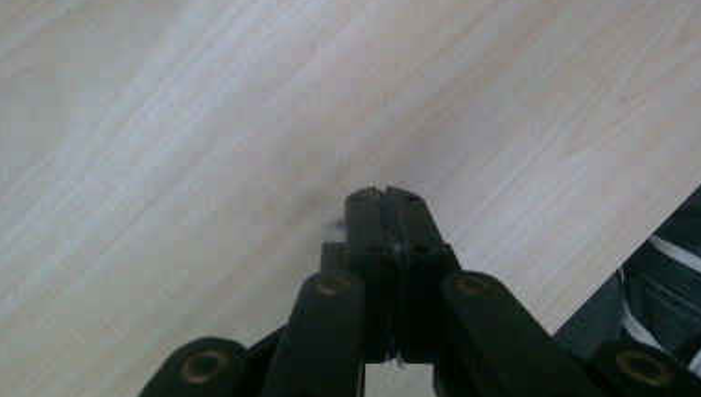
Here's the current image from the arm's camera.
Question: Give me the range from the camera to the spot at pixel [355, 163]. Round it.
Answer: 7 inches

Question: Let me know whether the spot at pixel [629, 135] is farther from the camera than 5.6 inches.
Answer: yes

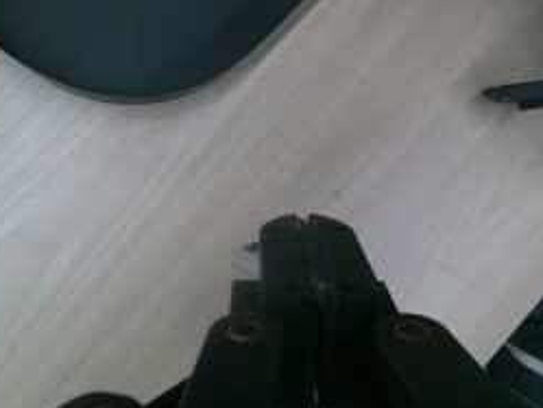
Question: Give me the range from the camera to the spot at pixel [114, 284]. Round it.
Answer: 9 inches

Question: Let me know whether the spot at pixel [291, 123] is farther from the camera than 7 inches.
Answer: yes

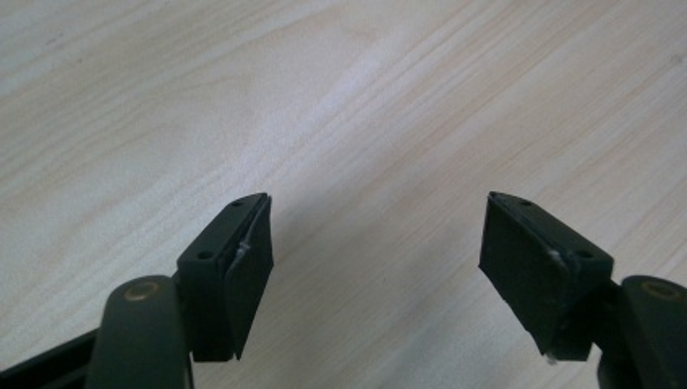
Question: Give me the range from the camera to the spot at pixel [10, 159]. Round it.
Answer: 5 inches

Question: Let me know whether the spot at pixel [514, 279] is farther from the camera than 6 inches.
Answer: no

